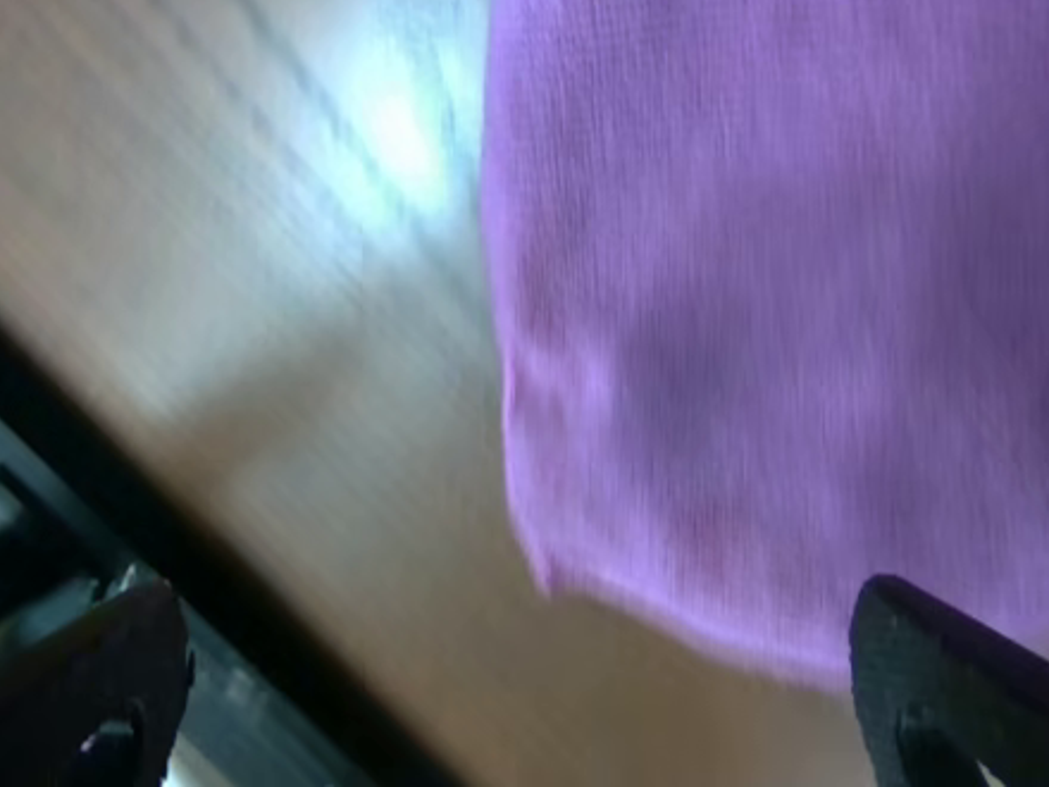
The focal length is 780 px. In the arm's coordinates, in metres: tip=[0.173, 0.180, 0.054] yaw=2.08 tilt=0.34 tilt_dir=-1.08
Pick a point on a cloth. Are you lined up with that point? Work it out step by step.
Cloth: pixel (883, 151)
Going straight down, the gripper lands at: (629, 390)
Gap right in the picture ≈ 0.038 m
Gap up in the picture ≈ 0.051 m
Picture right, in the arm's axes = (cos(yaw), sin(yaw)) = (cos(2.08), sin(2.08)) = (-0.487, 0.873)
Picture up, in the arm's axes = (-sin(yaw), cos(yaw)) = (-0.873, -0.487)
Move = gap right * picture right + gap up * picture up = 0.038 * (-0.487, 0.873) + 0.051 * (-0.873, -0.487) = (-0.063, 0.008) m
Goal = tip + move = (0.173, 0.180) + (-0.063, 0.008) = (0.110, 0.188) m
Length of the move = sqrt((-0.063)^2 + 0.008^2) = 0.064 m
Lined up (within 0.02 m)? 0.064 >= 0.02, so no
